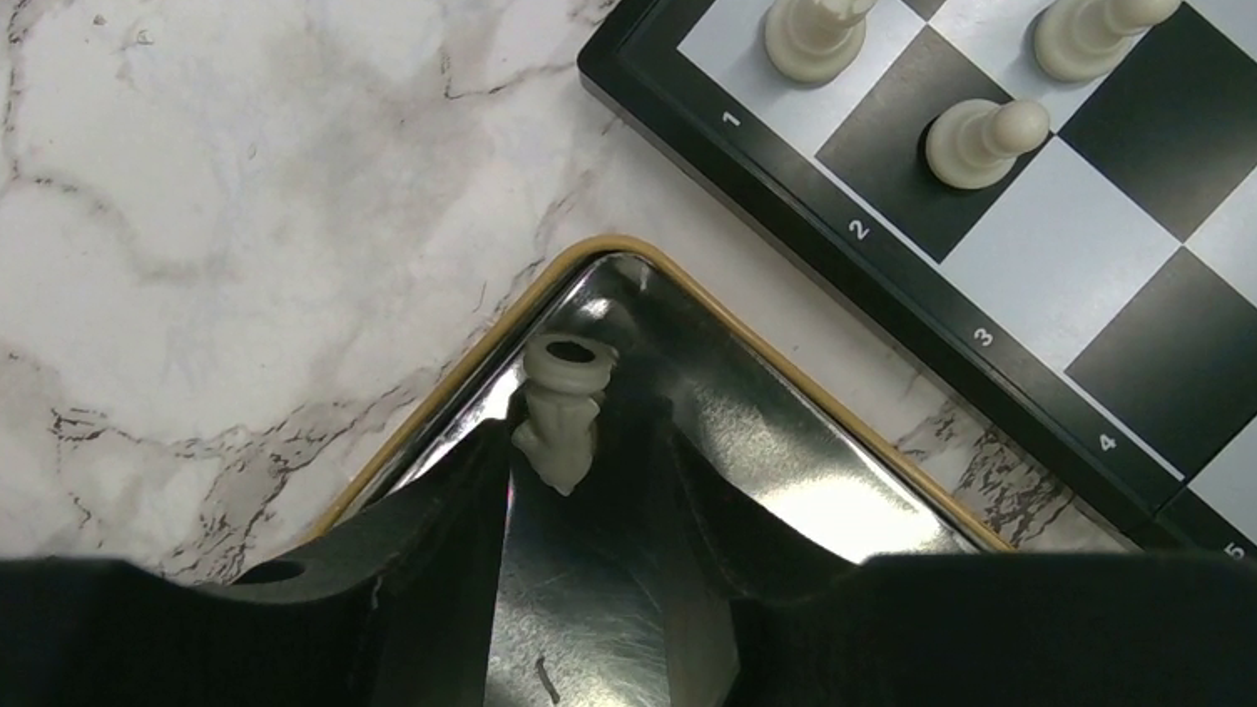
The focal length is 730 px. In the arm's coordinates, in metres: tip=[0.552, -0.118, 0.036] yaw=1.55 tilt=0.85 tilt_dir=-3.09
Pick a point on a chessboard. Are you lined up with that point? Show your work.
Chessboard: pixel (1095, 286)
Going straight down, the gripper lands at: (578, 436)
Gap right in the image ≈ 0.099 m
Gap up in the image ≈ 0.030 m
Image right, in the arm's axes = (cos(yaw), sin(yaw)) = (cos(1.55), sin(1.55)) = (0.021, 1.000)
Image up, in the arm's axes = (-sin(yaw), cos(yaw)) = (-1.000, 0.021)
Move = gap right · image right + gap up · image up = 0.099 · (0.021, 1.000) + 0.030 · (-1.000, 0.021) = (-0.028, 0.100) m
Target = tip + move = (0.552, -0.118) + (-0.028, 0.100) = (0.524, -0.018) m
Length of the move = √((-0.028)² + 0.100²) = 0.104 m
Lined up (within 0.02 m)? 0.104 ≥ 0.02, so no
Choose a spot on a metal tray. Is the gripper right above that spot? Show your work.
Metal tray: pixel (806, 460)
Going straight down, the gripper lands at: (578, 436)
Gap right in the image ≈ 0.048 m
Gap up in the image ≈ -0.006 m
Image right, in the arm's axes = (cos(yaw), sin(yaw)) = (cos(1.55), sin(1.55)) = (0.021, 1.000)
Image up, in the arm's axes = (-sin(yaw), cos(yaw)) = (-1.000, 0.021)
Move = gap right · image right + gap up · image up = 0.048 · (0.021, 1.000) + (-0.006) · (-1.000, 0.021) = (0.007, 0.048) m
Target = tip + move = (0.552, -0.118) + (0.007, 0.048) = (0.559, -0.070) m
Length of the move = √(0.007² + 0.048²) = 0.049 m
Lined up (within 0.02 m)? 0.049 ≥ 0.02, so no
